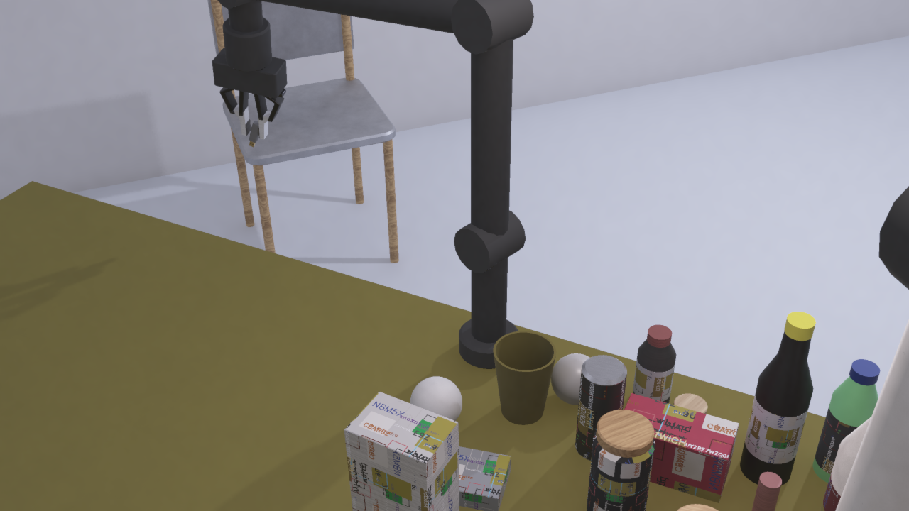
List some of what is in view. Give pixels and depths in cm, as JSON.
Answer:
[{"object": "jar", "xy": [621, 462], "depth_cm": 104.0}]

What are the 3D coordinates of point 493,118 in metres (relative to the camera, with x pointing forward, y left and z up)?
(1.144, -0.046, 0.161)

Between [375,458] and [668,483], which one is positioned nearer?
[375,458]

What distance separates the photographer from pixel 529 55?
3.831m

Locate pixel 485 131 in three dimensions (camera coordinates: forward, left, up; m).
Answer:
(1.155, -0.036, 0.146)

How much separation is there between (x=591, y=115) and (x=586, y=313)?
1.284 m

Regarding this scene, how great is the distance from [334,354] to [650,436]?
50.6 cm

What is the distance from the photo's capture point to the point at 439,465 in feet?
3.225

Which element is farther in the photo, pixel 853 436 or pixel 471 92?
pixel 471 92

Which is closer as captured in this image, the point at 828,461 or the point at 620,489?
the point at 620,489

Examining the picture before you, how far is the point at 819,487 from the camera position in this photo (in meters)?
1.166

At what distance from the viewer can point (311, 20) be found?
9.701ft

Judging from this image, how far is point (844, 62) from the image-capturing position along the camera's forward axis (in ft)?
14.071

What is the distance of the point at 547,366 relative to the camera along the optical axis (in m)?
1.199

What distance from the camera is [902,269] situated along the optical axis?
0.629 meters

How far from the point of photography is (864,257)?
10.053 feet

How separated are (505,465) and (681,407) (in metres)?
0.223

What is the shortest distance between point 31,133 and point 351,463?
2.693 meters
